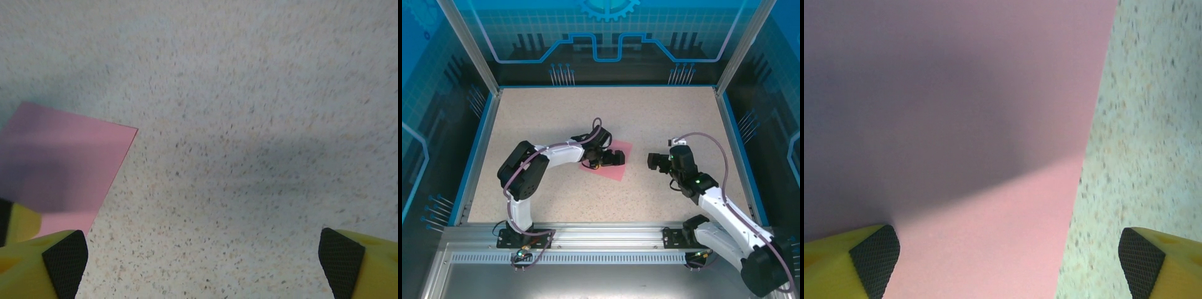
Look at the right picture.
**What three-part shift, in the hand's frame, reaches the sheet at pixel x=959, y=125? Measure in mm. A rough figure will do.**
left: 19; up: 37; forward: 23

